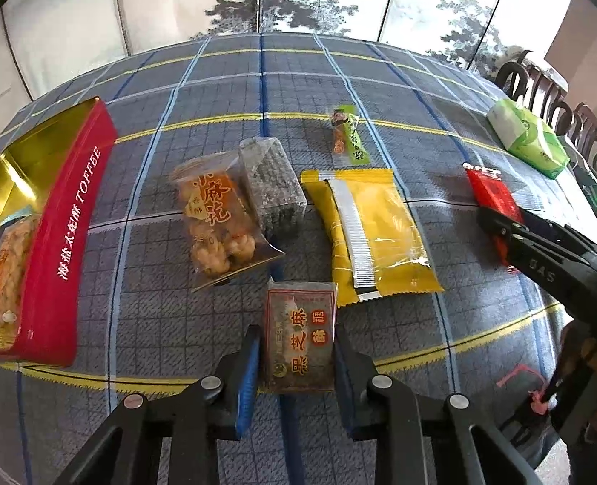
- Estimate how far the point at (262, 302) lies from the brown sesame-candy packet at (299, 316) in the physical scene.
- 1.6 in
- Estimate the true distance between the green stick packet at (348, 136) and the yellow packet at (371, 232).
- 3.8 in
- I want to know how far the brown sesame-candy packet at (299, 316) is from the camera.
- 4.1 in
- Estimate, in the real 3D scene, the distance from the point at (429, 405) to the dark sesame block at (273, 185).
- 4.9 in
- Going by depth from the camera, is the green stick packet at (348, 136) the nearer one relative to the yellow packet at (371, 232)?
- no
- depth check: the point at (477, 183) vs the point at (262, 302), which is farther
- the point at (477, 183)
